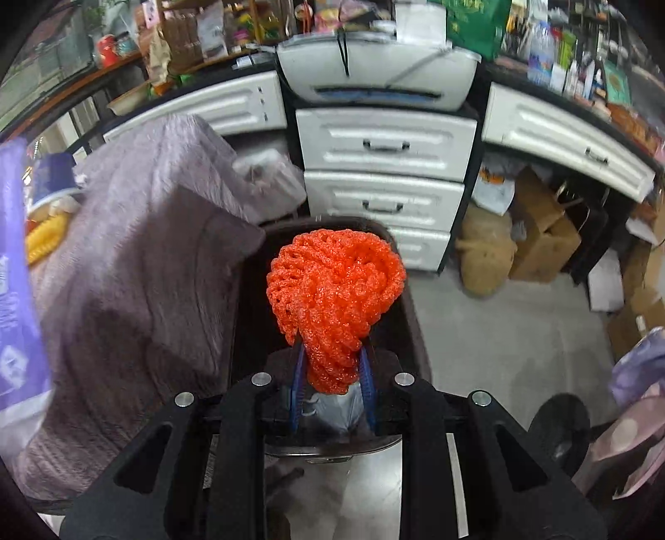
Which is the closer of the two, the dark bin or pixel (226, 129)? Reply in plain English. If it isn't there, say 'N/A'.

The dark bin, by the look of it.

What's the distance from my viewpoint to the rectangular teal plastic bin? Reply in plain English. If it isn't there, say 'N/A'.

N/A

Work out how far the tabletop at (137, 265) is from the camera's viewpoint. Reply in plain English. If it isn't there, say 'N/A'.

Close to 5.3 inches.

